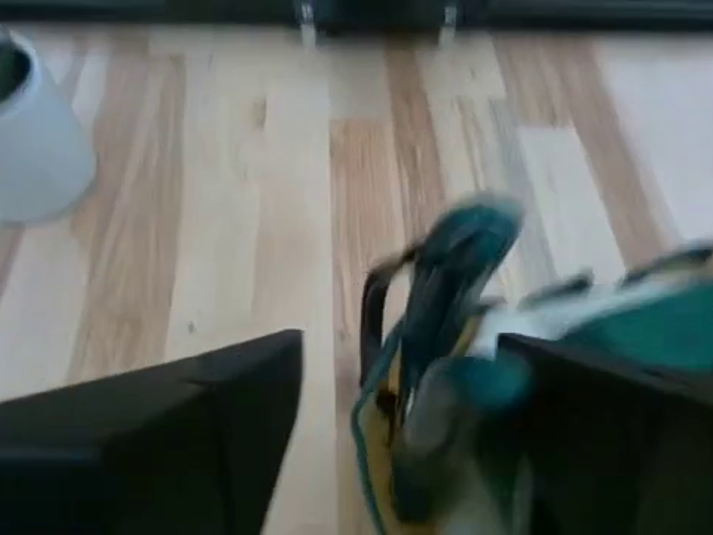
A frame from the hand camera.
Which of the two, pixel 58,312 or pixel 597,228, is further from the camera?
Answer: Pixel 597,228.
how far behind pixel 198,262, depth-wise, is pixel 471,115 (centimeters)? Roughly is fine. Say it as you would aloud.
Answer: Seven centimetres.
how far pixel 58,312 from pixel 192,253
(in centimeters) Roughly is fine. Say it as you would aloud.
Answer: Eight centimetres.
